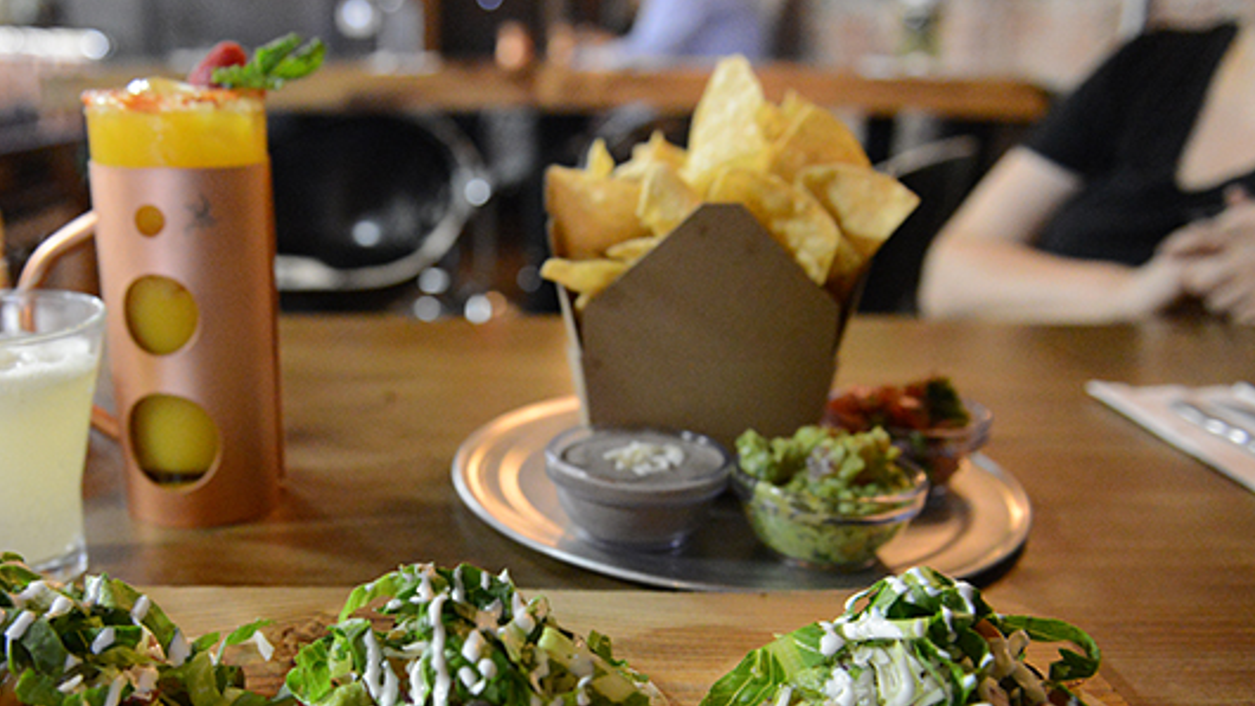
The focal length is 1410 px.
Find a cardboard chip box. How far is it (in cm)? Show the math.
Position in the image: (706, 335)
Edge pixels: (571, 354), (844, 318)
Size in the image = √((844 - 571)² + (354 - 318)²) = 275 px
Actual size ≈ 11.2 cm
Distance = focal length × actual size / size in the image = 1410 × 11.2 / 275 = 57.4 cm
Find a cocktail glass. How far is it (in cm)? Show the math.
Position in the image: (188, 297)
Edge pixels: (159, 79), (207, 524)
Size in the image = √((207 - 159)² + (524 - 79)²) = 448 px
Actual size ≈ 17.1 cm
Distance = focal length × actual size / size in the image = 1410 × 17.1 / 448 = 53.8 cm
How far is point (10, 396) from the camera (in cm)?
49.1
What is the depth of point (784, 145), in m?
0.603
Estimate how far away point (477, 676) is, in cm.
39.4
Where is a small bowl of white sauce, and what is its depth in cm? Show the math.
Position in the image: (635, 484)
Edge pixels: (552, 479), (723, 489)
Size in the image = √((723 - 552)² + (489 - 479)²) = 171 px
Actual size ≈ 6.4 cm
Distance = focal length × actual size / size in the image = 1410 × 6.4 / 171 = 52.8 cm
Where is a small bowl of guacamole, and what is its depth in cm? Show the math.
Position in the image: (827, 493)
Edge pixels: (732, 484), (924, 503)
Size in the image = √((924 - 732)² + (503 - 484)²) = 193 px
Actual size ≈ 7.1 cm
Distance = focal length × actual size / size in the image = 1410 × 7.1 / 193 = 51.9 cm
